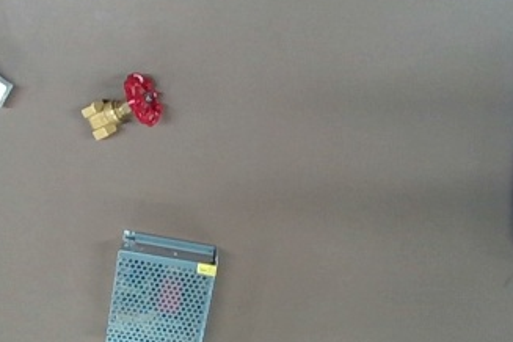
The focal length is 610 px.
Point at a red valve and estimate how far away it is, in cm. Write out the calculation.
Position in the image: (140, 88)
Opposite edges: (132, 73), (154, 124)
Size in pixels = √((154 − 132)² + (124 − 73)²) = 56 px
True size ≈ 5.1 cm
Depth = focal length × true size ÷ size in pixels = 610 × 5.1 ÷ 56 = 55.6 cm
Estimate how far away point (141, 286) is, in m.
0.612
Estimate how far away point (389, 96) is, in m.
0.588
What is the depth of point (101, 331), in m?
0.666
